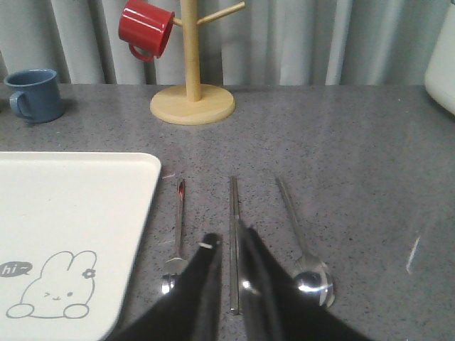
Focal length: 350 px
Should a hand pushing the spoon at (313, 280) toward the gripper rest on its left side, camera's view? no
If the spoon at (313, 280) were pushed a little toward the right edge of the frame, would it get farther from the centre? yes
If the camera pans right, does the tray at (75, 207) leave the frame later or earlier than whatever is at the centre right now? earlier
